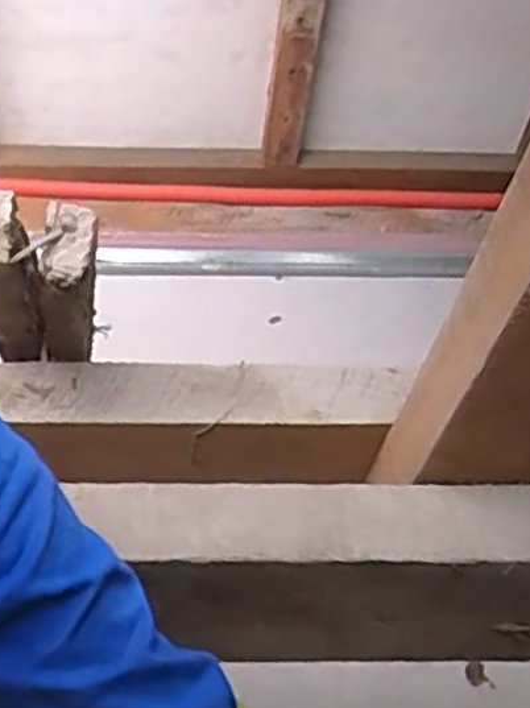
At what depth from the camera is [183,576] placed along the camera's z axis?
0.41 meters

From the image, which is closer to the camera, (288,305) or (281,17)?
(281,17)

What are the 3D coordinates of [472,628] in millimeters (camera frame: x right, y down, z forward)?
(111, 148, 491)

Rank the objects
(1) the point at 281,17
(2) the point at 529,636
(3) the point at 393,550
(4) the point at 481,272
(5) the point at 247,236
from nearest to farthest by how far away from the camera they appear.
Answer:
(4) the point at 481,272, (3) the point at 393,550, (2) the point at 529,636, (1) the point at 281,17, (5) the point at 247,236

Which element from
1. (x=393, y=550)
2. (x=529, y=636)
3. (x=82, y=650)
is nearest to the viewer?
(x=82, y=650)

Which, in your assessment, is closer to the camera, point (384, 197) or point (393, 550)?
point (393, 550)

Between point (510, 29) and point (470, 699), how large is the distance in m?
0.75

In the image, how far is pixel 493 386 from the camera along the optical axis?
38.4cm

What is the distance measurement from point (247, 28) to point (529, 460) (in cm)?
80.9

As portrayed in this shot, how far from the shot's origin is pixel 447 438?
416 millimetres

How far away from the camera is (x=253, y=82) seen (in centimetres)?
114.4

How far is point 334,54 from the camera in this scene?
49.09 inches

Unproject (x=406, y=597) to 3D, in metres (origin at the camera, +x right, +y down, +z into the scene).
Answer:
(0.070, 0.122, 0.450)

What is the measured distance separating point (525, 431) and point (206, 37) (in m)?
0.84

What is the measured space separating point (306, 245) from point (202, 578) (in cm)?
86.1

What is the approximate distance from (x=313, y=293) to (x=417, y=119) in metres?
0.29

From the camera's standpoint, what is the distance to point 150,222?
120.8 cm

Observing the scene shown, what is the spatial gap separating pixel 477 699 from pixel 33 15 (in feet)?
2.98

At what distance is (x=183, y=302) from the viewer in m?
1.20

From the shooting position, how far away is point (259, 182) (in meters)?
1.23

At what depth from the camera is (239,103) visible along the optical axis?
117.1 cm

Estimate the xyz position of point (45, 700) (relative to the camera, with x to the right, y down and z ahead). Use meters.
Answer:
(-0.083, 0.131, 0.327)

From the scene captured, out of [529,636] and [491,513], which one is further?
[529,636]
